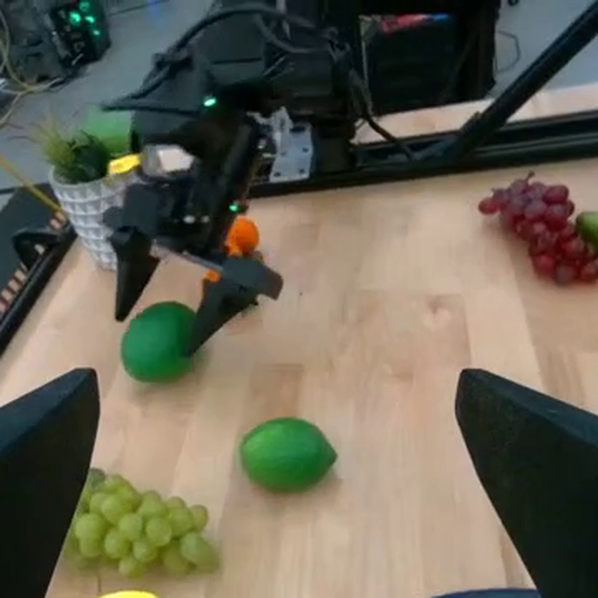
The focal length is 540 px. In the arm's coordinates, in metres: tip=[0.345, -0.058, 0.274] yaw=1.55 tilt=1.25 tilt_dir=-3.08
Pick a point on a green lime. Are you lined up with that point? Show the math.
Green lime: at (286, 450)
Going straight down, the gripper lands: below the picture
Error right in the picture ≈ -0.024 m
Error up in the picture ≈ 0.159 m
Picture right, in the arm's axes = (cos(yaw), sin(yaw)) = (cos(1.55), sin(1.55)) = (0.021, 1.000)
Picture up, in the arm's axes = (-sin(yaw), cos(yaw)) = (-1.000, 0.021)
Move = error right × picture right + error up × picture up = -0.024 × (0.021, 1.000) + 0.159 × (-1.000, 0.021) = (-0.160, -0.021) m
Target = tip + move = (0.345, -0.058) + (-0.160, -0.021) = (0.185, -0.079) m
Length of the move = √((-0.160)² + (-0.021)²) = 0.161 m
Lined up (within 0.02 m)? 0.161 ≥ 0.02, so no
